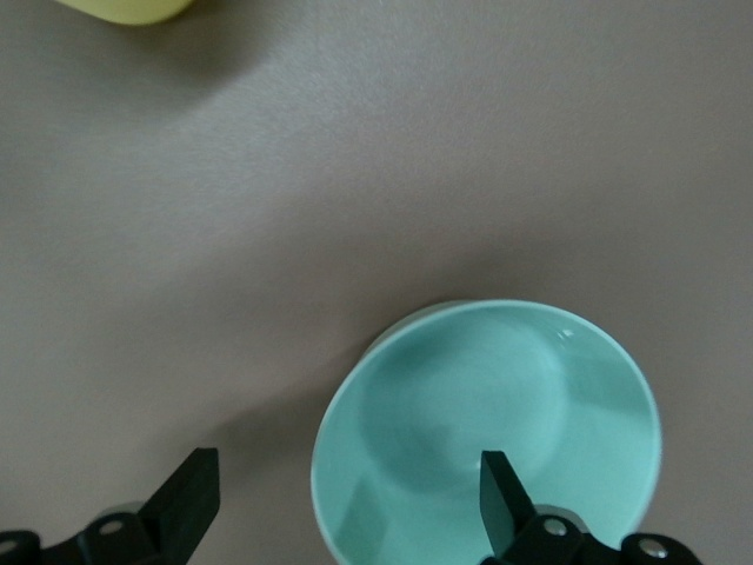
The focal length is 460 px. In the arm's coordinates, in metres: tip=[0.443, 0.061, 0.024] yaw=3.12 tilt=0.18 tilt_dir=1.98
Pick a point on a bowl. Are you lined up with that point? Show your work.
Bowl: pixel (493, 400)
Where the gripper would land: (350, 428)
Gap right in the image ≈ 0.062 m
Gap up in the image ≈ 0.004 m
Image right, in the arm's axes = (cos(yaw), sin(yaw)) = (cos(3.12), sin(3.12)) = (-1.000, 0.022)
Image up, in the arm's axes = (-sin(yaw), cos(yaw)) = (-0.022, -1.000)
Move = gap right × image right + gap up × image up = 0.062 × (-1.000, 0.022) + 0.004 × (-0.022, -1.000) = (-0.062, -0.003) m
Target = tip + move = (0.443, 0.061) + (-0.062, -0.003) = (0.381, 0.058) m
Distance to move = √((-0.062)² + (-0.003)²) = 0.062 m
Lined up (within 0.02 m)? 0.062 ≥ 0.02, so no
